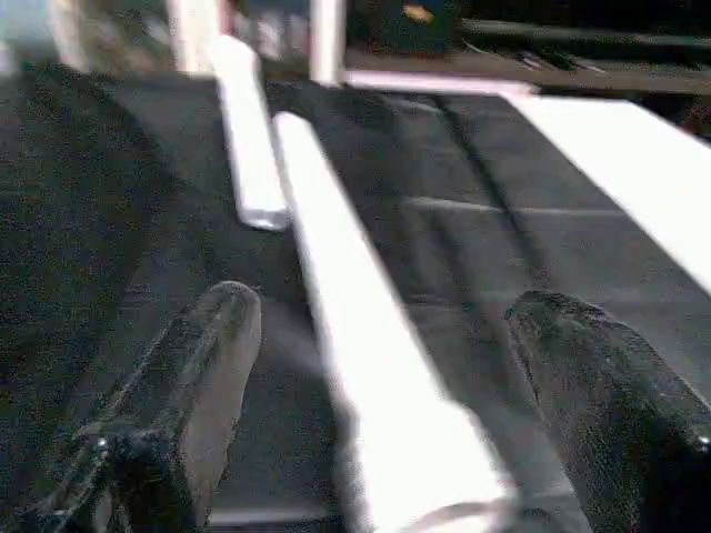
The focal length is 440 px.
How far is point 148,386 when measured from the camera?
0.059 meters

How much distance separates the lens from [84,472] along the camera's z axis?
0.156 ft

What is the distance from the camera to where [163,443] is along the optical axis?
0.052 metres

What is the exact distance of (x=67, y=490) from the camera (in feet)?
0.150

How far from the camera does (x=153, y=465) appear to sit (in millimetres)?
52

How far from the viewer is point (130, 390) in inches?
2.30

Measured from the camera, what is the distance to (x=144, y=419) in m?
0.053

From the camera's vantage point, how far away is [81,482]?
47mm

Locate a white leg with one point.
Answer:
(356, 334)
